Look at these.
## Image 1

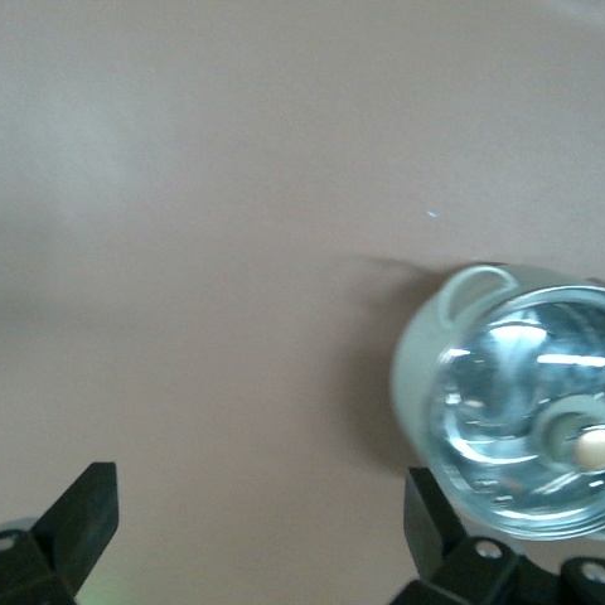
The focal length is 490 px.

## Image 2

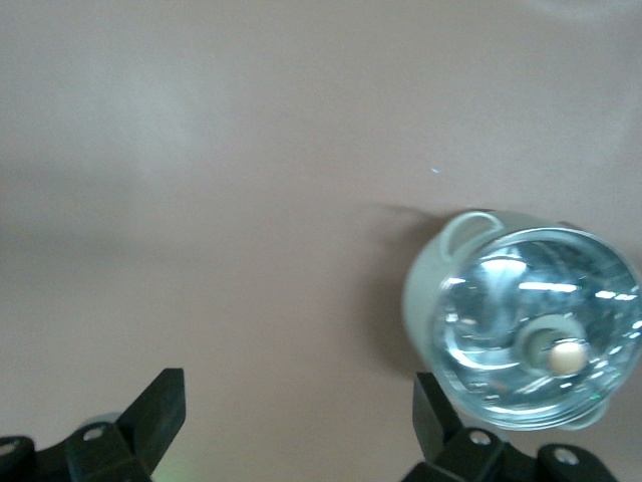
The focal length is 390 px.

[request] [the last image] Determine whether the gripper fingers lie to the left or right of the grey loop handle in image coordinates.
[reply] left
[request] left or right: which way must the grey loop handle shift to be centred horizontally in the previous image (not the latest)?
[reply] left
